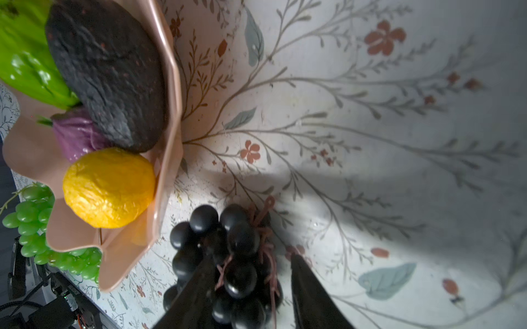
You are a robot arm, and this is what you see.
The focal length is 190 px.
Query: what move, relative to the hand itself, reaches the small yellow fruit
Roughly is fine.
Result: 0.09 m left / 0.02 m up / 0.03 m forward
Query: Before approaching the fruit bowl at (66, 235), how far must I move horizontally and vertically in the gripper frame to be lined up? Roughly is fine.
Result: 0.18 m left / 0.05 m down
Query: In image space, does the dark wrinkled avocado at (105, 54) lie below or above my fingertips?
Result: above
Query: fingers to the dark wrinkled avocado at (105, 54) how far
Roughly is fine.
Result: 0.14 m
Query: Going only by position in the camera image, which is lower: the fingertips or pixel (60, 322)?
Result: pixel (60, 322)
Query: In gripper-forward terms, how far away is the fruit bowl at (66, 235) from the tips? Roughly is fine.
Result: 0.06 m
